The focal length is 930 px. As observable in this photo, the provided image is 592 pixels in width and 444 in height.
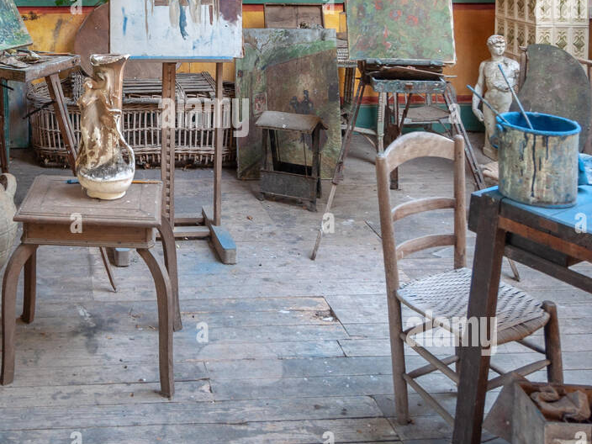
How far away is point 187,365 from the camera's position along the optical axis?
3621 mm

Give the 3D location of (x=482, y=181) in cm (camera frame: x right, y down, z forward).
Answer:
(98, -22, 504)

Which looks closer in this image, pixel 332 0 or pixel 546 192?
pixel 546 192

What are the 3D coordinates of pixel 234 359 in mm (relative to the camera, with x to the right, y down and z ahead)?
(-244, 535, 3691)

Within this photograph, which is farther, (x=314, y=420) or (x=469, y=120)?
(x=469, y=120)

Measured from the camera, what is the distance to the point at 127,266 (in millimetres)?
4620

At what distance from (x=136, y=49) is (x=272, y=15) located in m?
2.74

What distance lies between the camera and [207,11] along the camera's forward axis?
15.0 feet

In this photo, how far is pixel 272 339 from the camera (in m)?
3.89

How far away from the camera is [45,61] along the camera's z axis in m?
4.35

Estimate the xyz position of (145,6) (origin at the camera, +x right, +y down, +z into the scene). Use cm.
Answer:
(-74, -106, 447)

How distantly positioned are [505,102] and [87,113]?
3288 millimetres

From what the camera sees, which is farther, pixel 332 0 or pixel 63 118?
pixel 332 0

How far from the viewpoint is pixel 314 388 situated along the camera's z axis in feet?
11.5

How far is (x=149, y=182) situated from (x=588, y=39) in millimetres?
4212

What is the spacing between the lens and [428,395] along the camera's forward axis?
308 centimetres

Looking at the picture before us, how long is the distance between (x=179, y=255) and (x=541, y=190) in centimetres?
257

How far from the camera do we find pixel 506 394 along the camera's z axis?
2981 mm

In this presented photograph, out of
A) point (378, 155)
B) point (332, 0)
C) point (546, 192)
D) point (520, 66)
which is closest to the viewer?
point (546, 192)

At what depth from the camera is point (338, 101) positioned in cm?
594

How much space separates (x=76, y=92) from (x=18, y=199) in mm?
980

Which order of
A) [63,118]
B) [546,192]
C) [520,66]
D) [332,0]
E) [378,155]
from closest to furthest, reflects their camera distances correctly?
[546,192] < [378,155] < [63,118] < [520,66] < [332,0]

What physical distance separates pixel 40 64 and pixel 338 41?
3.14m
